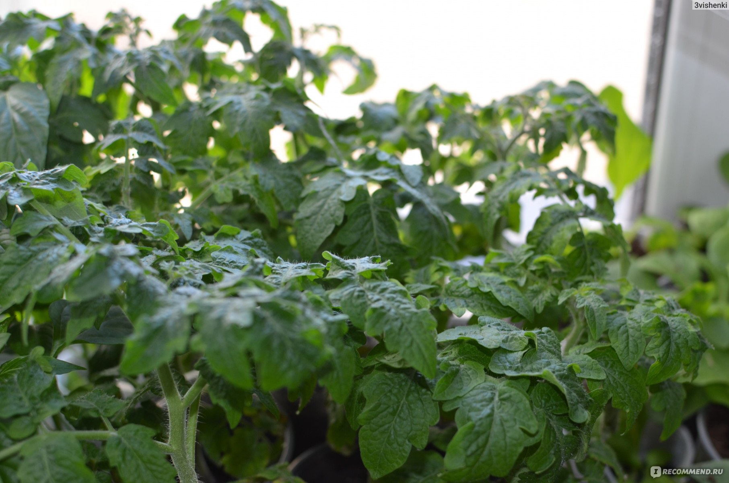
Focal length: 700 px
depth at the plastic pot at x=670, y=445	81 cm
